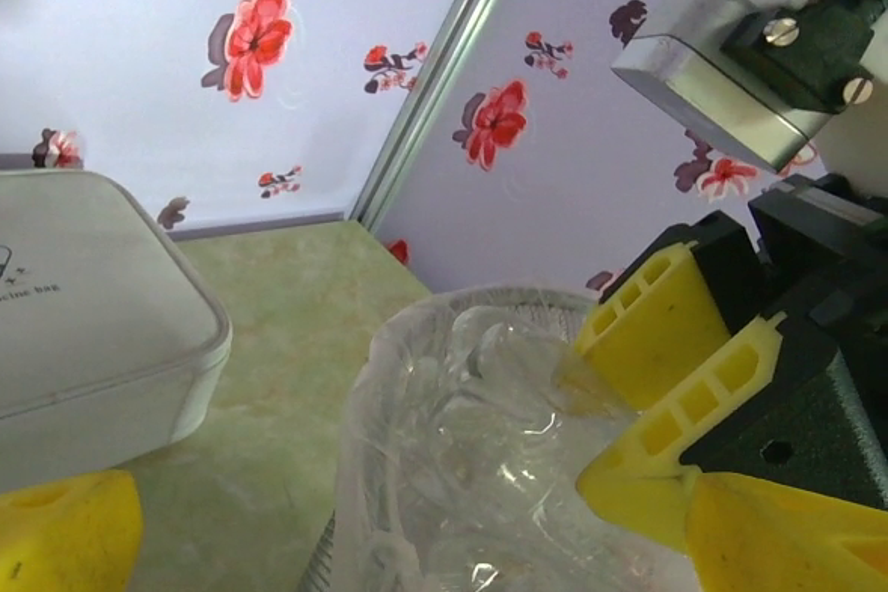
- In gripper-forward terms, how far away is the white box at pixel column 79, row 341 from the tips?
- 227 millimetres.
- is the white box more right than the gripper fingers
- No.
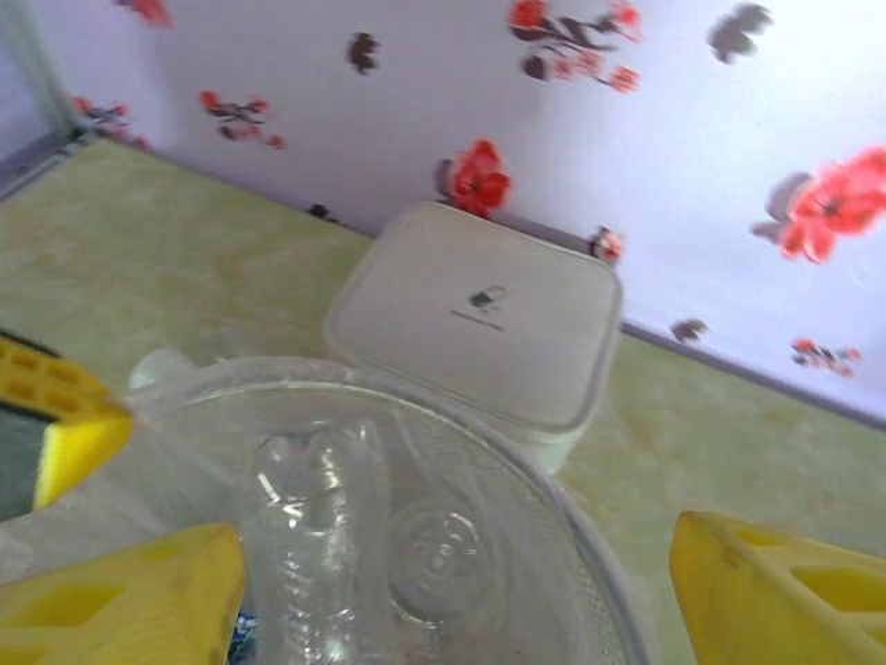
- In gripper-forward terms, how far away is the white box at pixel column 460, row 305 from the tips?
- 414 millimetres.
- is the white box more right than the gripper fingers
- Yes.
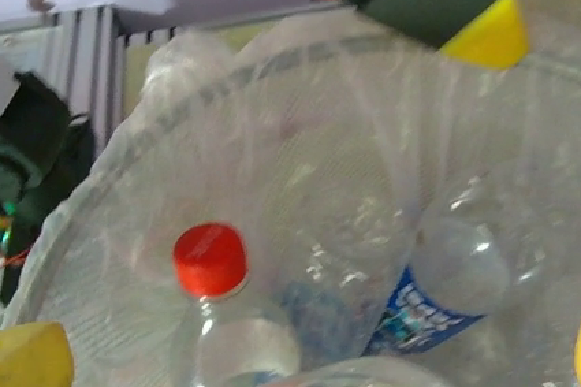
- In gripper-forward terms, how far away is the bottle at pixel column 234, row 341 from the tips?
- 85 millimetres.
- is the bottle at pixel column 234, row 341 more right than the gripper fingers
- No.
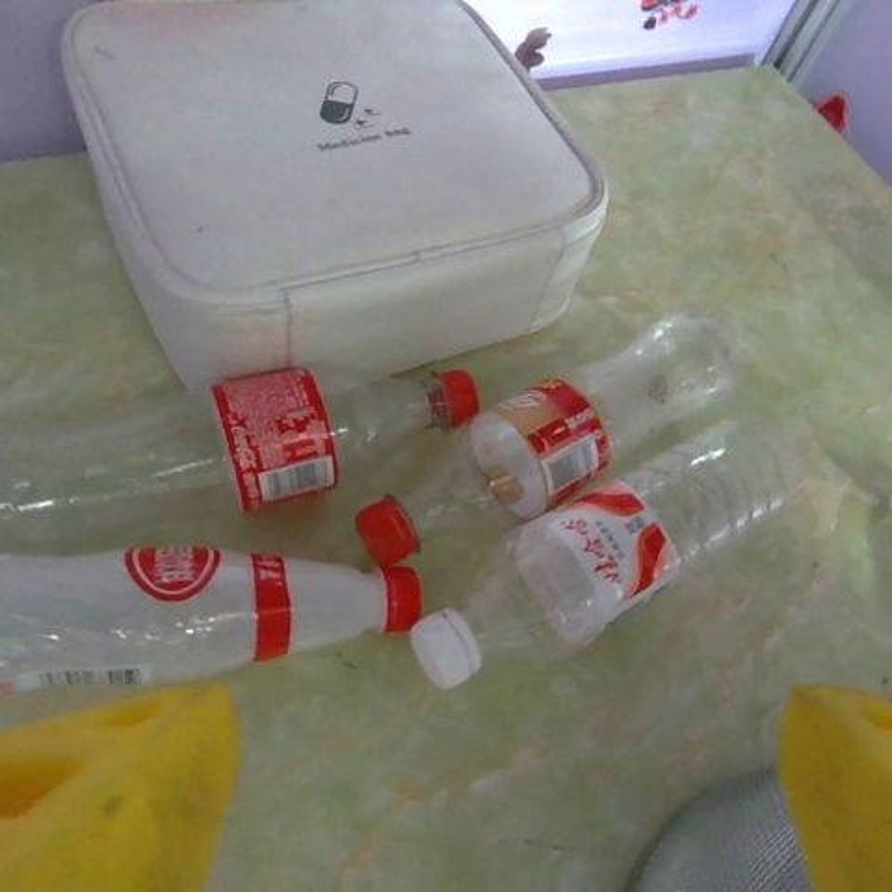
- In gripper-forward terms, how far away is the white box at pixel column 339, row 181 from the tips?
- 320 millimetres.
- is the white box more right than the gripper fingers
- No.
